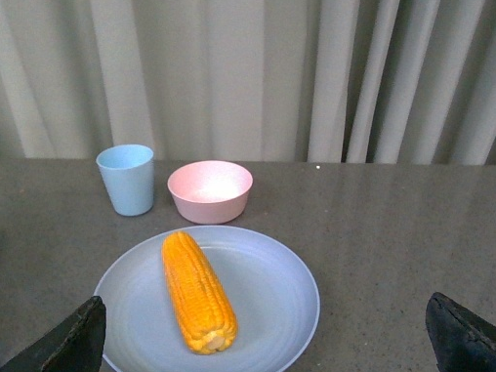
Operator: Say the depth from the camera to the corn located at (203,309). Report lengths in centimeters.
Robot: Roughly 34.8 cm.
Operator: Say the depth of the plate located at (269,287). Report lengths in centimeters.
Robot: Roughly 42.8 cm.
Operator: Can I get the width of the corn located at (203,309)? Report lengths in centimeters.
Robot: My estimate is 4.9 cm.
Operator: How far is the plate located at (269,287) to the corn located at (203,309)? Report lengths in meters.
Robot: Around 0.105 m.
